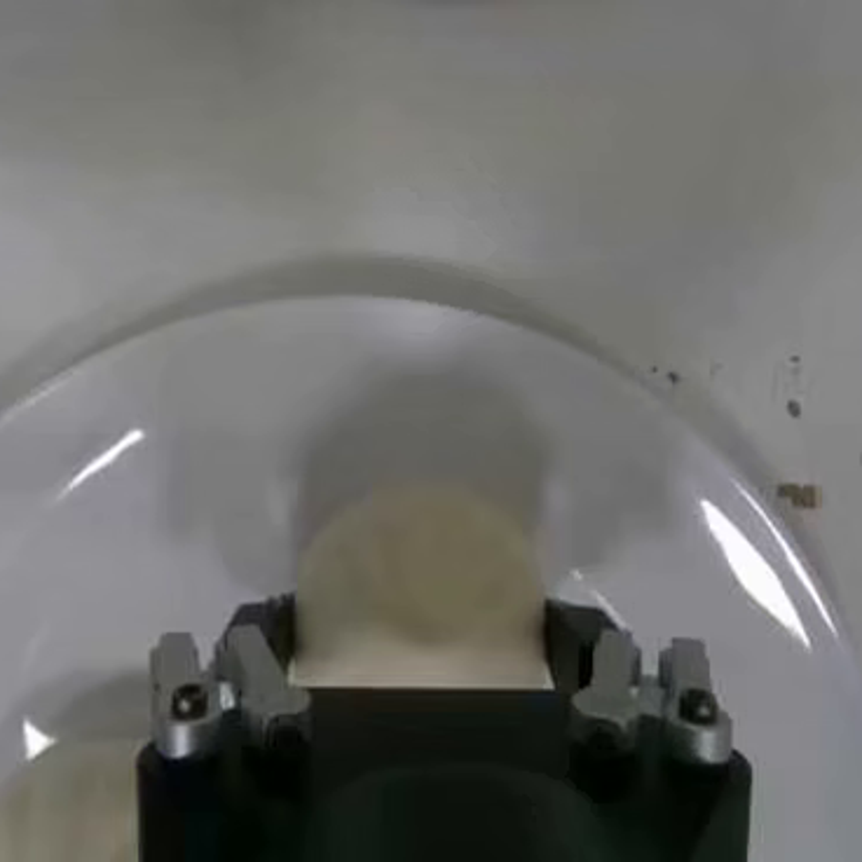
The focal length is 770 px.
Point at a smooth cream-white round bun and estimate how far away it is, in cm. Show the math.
Pixel: (415, 591)
Endpoints: (299, 584), (543, 587)
Apparent span = √((543 - 299)² + (587 - 584)²) = 244 px
Actual span ≈ 7.1 cm
Depth = focal length × actual span / apparent span = 770 × 7.1 / 244 = 22.4 cm
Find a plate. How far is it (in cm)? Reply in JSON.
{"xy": [120, 514], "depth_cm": 23.1}
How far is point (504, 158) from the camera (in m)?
0.27
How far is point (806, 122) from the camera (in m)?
0.28
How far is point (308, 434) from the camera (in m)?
0.24
